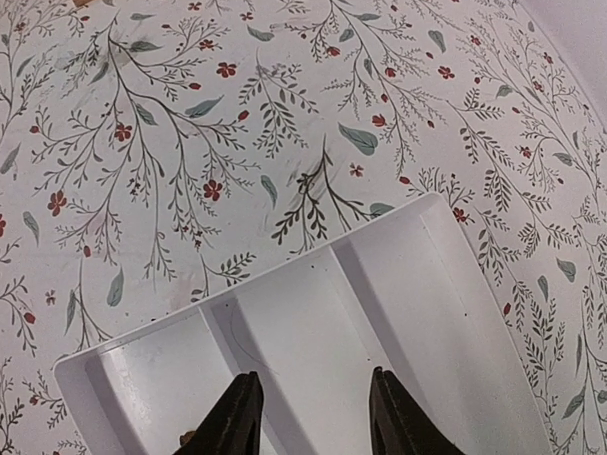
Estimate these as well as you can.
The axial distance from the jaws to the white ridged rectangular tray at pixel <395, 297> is 0.113m.
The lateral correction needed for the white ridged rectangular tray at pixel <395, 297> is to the right.
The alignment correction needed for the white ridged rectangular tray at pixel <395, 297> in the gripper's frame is 0.057m right and 0.058m down.
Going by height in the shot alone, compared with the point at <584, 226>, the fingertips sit lower.
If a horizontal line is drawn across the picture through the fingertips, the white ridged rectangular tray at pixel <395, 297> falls above it.
